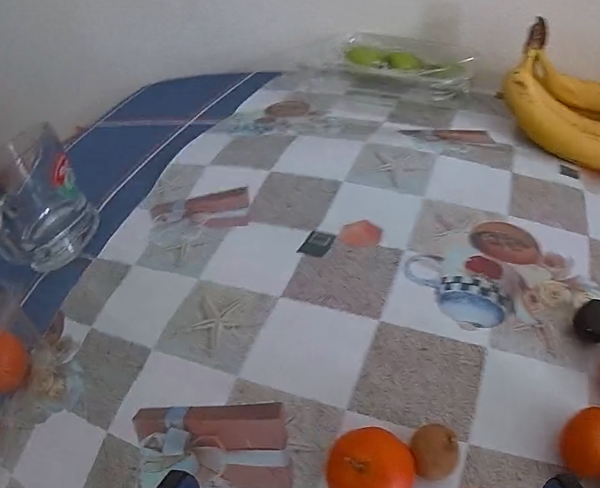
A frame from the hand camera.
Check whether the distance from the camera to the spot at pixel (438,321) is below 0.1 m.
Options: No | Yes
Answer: No
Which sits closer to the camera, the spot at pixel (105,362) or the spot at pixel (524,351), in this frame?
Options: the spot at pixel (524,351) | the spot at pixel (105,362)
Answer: the spot at pixel (524,351)
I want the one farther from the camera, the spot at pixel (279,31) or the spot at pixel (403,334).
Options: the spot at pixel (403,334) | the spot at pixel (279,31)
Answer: the spot at pixel (279,31)
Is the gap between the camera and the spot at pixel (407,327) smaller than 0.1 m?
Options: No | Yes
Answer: No
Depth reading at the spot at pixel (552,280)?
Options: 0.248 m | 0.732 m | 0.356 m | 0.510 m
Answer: 0.248 m
